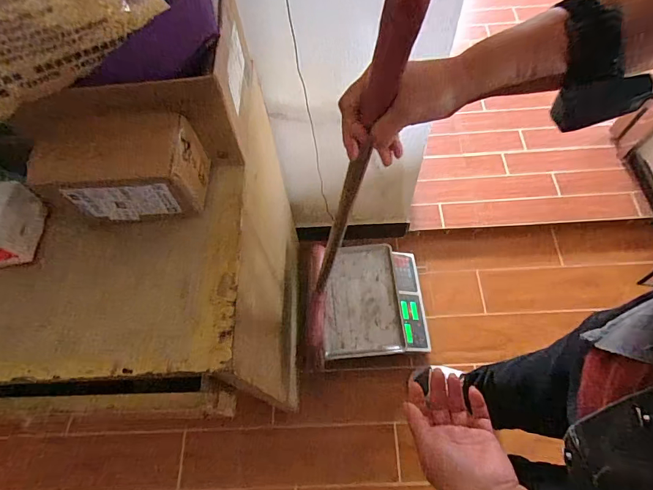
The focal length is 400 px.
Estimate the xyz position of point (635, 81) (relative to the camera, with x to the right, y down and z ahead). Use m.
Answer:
(0.252, -0.133, 0.327)

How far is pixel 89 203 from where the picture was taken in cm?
52.6

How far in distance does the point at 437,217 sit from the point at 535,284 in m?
0.38

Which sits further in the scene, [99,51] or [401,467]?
[401,467]

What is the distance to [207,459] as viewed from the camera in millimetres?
1063

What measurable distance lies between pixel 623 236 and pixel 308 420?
1.19 meters

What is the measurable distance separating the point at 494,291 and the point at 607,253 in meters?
0.41

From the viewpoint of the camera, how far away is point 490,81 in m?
0.35

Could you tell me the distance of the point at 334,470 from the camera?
1094 millimetres

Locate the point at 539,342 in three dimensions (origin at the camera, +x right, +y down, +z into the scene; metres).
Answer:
(0.658, 0.302, 1.242)

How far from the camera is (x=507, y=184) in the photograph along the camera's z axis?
4.730 feet

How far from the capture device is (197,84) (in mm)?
493

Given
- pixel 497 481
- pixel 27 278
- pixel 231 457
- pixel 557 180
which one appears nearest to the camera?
pixel 497 481

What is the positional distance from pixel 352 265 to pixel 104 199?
823mm

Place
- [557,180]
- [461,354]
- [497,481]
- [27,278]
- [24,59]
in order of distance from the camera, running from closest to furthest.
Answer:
1. [497,481]
2. [24,59]
3. [27,278]
4. [461,354]
5. [557,180]

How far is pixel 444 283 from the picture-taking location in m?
1.31

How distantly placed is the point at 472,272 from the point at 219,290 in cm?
101.8

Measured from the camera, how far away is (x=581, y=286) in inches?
51.91

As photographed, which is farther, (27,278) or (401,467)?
(401,467)

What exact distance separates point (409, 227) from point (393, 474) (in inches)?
29.04

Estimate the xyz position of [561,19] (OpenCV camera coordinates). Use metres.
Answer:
(0.192, -0.184, 0.328)

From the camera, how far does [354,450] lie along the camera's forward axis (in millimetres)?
1123

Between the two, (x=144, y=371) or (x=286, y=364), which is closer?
(x=144, y=371)
